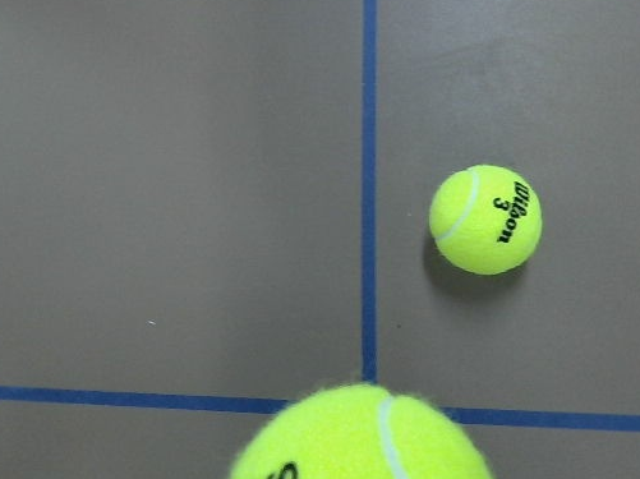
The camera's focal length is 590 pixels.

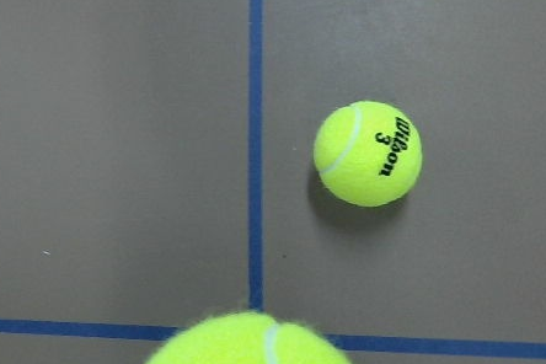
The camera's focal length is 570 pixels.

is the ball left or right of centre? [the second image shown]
Right
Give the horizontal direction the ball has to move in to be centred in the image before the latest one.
Left
